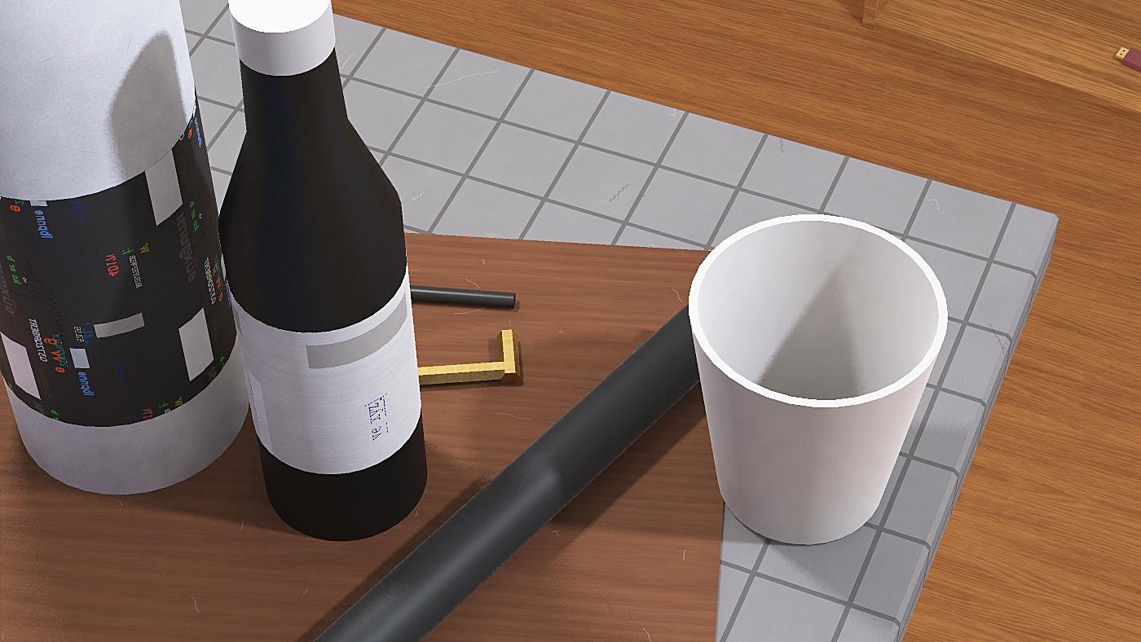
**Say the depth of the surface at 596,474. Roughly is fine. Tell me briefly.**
I'd estimate 0.84 m.

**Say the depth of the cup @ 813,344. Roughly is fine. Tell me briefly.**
I'd estimate 0.84 m.

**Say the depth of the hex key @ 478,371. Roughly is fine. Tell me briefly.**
I'd estimate 0.88 m.

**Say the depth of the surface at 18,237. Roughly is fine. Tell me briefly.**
I'd estimate 0.75 m.

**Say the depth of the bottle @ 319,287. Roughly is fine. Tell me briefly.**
I'd estimate 0.73 m.

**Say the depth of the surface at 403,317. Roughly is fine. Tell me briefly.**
I'd estimate 0.77 m.

